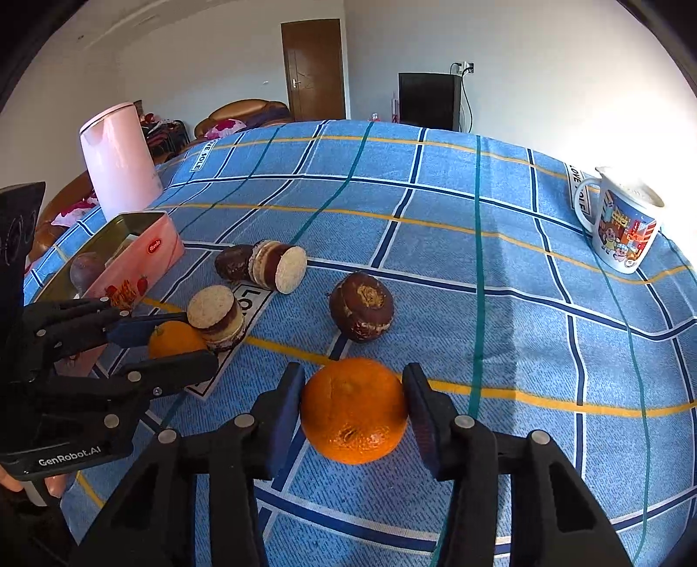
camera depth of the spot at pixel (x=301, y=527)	85 mm
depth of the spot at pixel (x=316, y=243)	224 mm
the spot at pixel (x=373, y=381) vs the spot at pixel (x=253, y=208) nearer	the spot at pixel (x=373, y=381)
